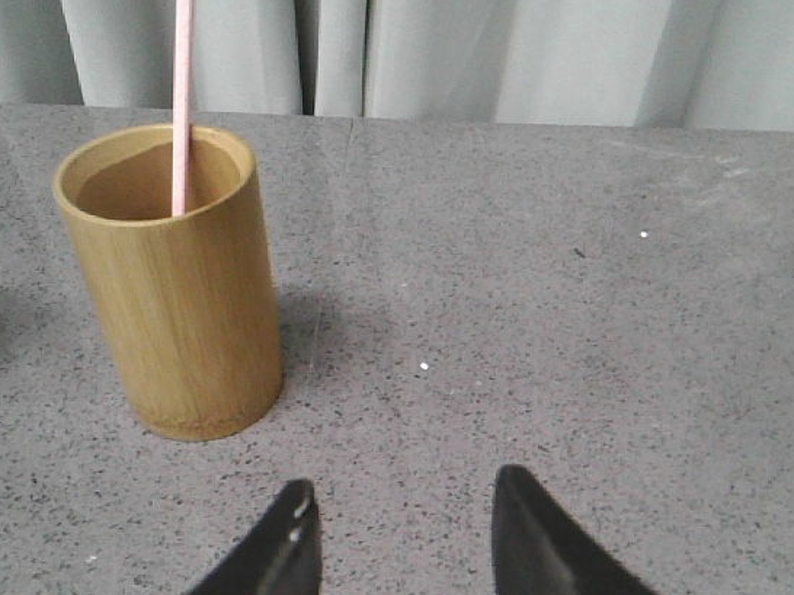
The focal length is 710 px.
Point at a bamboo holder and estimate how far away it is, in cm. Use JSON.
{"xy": [181, 285], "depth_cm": 28.5}
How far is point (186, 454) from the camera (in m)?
0.346
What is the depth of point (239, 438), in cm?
35.5
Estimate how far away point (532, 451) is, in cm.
35.5
